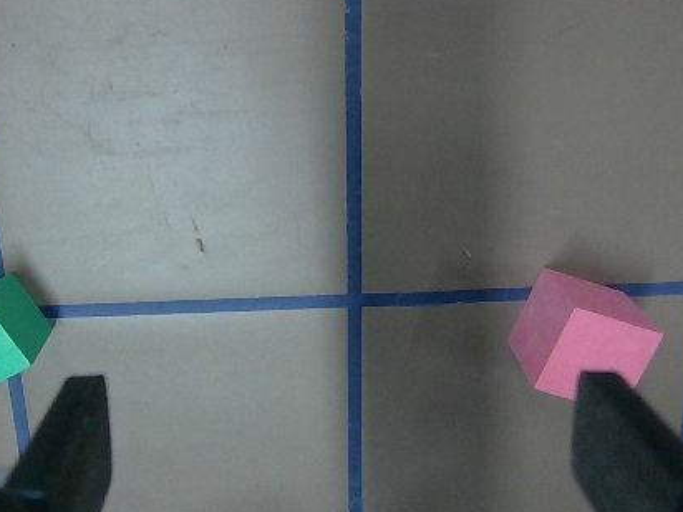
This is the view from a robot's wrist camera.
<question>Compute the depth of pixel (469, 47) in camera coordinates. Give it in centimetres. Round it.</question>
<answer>Around 47 cm</answer>
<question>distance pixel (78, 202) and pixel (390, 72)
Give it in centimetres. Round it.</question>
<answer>Around 22 cm</answer>
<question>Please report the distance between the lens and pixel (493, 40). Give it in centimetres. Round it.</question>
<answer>Around 47 cm</answer>
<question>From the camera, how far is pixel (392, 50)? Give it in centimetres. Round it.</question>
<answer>Around 47 cm</answer>
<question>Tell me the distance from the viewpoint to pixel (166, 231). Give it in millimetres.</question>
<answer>Around 502 mm</answer>
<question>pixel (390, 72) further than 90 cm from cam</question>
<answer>No</answer>
